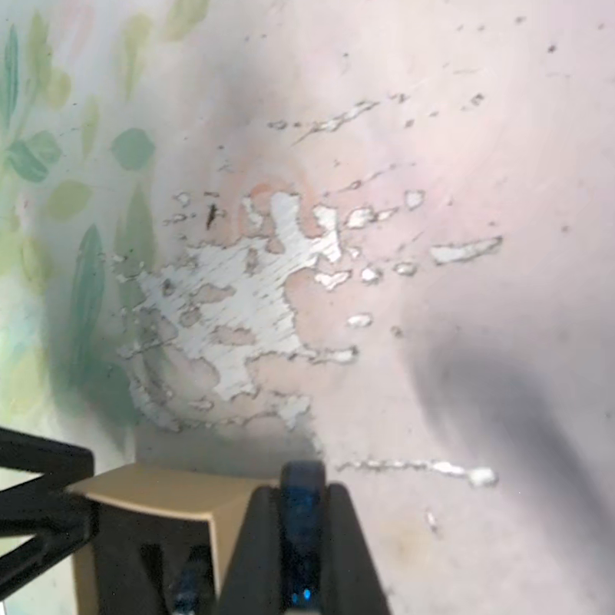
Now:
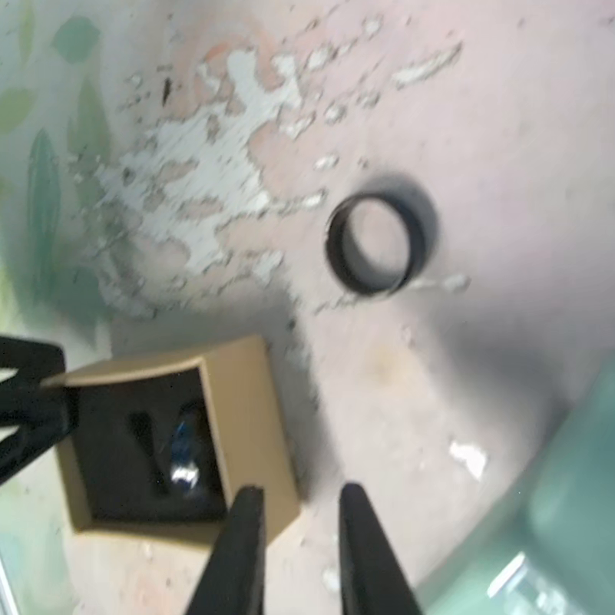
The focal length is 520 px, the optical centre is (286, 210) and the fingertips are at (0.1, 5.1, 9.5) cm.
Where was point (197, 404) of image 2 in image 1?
[206, 554]
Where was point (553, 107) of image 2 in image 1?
[594, 321]
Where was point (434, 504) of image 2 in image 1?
out of view
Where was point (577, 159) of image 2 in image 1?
out of view
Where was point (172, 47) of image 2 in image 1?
[220, 176]
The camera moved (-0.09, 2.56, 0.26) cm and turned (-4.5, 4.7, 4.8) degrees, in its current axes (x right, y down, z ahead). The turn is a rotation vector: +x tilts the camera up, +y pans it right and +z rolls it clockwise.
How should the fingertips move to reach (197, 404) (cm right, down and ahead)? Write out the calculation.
Match in image 1: (206, 554)
Lens distortion: small, but non-square pixels can throw off triangulation
Estimated depth ≈ 13.7 cm
Right of the camera ≈ -2.4 cm
Down from the camera ≈ 4.8 cm
Offset = (right, down, depth) - fingertips = (-2.4, 4.8, 13.7) - (0.1, 5.1, 9.5) = (-2.5, -0.3, 4.2) cm
Between the fingers? no
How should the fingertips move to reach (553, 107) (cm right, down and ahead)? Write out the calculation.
Match in image 1: (594, 321)
Lens distortion: small, but non-square pixels can throw off triangulation
Estimated depth ≈ 10.1 cm
Right of the camera = (x - centre x) × depth / focal length = (553 - 286) × 10.1 / 520 = 5.2 cm
Down from the camera = (y - centre y) × depth / focal length = (107 - 210) × 10.1 / 520 = -2.0 cm
Offset = (right, down, depth) - fingertips = (5.2, -2.0, 10.1) - (0.1, 5.1, 9.5) = (5.1, -7.1, 0.6) cm
Between the fingers? no
